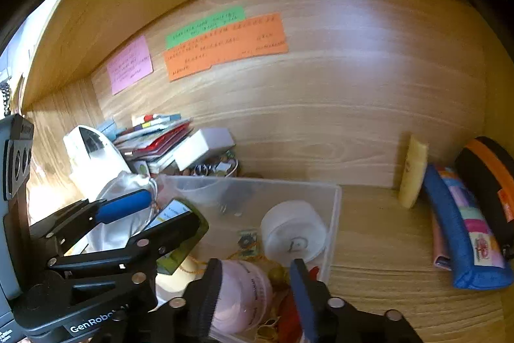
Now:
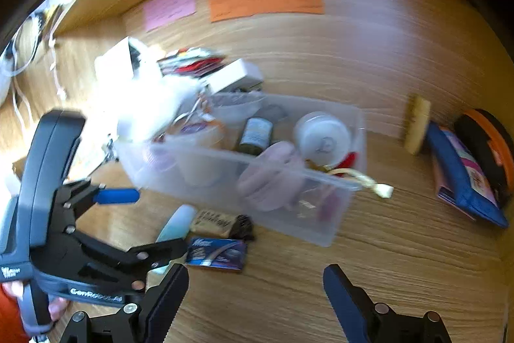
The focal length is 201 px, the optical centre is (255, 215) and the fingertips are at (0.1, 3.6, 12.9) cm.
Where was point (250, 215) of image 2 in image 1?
[216, 338]
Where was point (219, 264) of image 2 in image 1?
out of view
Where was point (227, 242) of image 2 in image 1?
out of view
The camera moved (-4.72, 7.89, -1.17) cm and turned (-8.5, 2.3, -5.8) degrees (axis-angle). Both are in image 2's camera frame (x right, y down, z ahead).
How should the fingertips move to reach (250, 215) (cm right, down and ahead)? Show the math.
Same point in image 1: (216, 338)
Lens distortion: too large to triangulate
Depth ≈ 17.7 cm
Right of the camera = (x - centre x) · depth / focal length = (250 - 255) · 17.7 / 201 = -0.4 cm
Down from the camera = (y - centre y) · depth / focal length = (215 - 215) · 17.7 / 201 = 0.0 cm
Offset = (right, down, depth) - fingertips = (-0.4, 0.0, 17.7) - (0.1, 3.6, 12.9) = (-0.5, -3.6, 4.8) cm
Would closing now pinch that exact spot? no
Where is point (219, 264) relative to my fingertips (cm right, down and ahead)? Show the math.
Same point in image 1: out of view, so can't triangulate
Depth ≈ 15.4 cm
Right of the camera ≈ -2.9 cm
Down from the camera ≈ 3.9 cm
Offset = (right, down, depth) - fingertips = (-2.9, 3.9, 15.4) - (0.1, 3.6, 12.9) = (-3.0, 0.3, 2.5) cm
Would closing now pinch that exact spot? no
